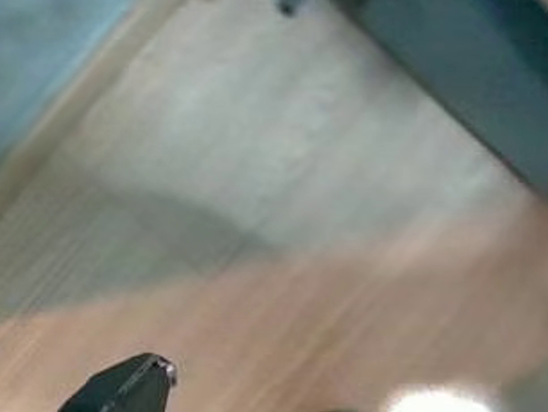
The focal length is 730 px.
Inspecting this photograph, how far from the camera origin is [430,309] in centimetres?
62.0

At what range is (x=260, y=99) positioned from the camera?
2.041ft

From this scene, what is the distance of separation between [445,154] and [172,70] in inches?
9.36

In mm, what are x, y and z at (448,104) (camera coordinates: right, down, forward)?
(146, -84, 608)

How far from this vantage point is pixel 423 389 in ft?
2.031

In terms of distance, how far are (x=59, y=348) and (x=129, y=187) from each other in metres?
0.142

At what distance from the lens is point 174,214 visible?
61.4 cm

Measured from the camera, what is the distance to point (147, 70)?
606mm

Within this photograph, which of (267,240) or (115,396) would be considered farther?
(267,240)

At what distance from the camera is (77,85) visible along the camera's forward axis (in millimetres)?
597

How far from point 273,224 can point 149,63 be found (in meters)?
0.163

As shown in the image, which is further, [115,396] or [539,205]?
[539,205]

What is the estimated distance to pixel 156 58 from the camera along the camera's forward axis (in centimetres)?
60.6

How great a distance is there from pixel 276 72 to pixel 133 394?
0.544 metres

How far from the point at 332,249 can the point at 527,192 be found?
181mm

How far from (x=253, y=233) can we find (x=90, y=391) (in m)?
0.522

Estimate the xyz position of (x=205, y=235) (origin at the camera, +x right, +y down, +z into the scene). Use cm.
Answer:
(-5.7, 2.5, 61.5)

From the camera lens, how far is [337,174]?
623mm

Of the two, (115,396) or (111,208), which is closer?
(115,396)

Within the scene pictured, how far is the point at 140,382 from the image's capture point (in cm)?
10.0

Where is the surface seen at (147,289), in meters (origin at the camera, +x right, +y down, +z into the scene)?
(-0.103, 0.069, 0.608)
